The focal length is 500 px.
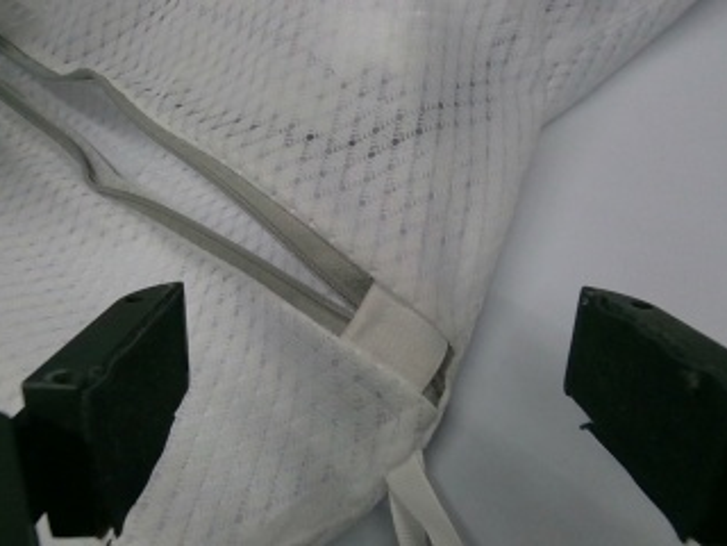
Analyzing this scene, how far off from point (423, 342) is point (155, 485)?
74 millimetres

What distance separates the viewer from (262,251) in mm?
157

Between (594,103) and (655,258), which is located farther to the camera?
(594,103)

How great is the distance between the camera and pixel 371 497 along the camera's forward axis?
11.8 cm

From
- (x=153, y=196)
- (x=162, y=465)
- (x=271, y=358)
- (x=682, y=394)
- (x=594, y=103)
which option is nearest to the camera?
(x=682, y=394)

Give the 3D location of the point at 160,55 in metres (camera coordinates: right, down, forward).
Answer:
(-0.085, -0.091, 0.200)

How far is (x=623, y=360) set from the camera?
82mm

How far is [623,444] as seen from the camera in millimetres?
83

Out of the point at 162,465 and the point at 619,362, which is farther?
the point at 162,465

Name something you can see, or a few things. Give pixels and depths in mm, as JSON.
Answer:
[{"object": "narrow white strap", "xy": [421, 501], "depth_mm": 116}]

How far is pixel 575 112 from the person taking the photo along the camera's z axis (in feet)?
0.65

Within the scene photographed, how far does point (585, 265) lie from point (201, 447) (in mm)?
121

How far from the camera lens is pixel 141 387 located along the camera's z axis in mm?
71

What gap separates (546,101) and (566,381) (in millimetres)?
132

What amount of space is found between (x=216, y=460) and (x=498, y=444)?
0.227ft

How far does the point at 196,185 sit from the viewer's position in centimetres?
17.3

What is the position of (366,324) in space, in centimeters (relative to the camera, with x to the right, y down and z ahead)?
(0.1, 1.3, 12.9)

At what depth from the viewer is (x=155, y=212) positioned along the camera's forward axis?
0.17m
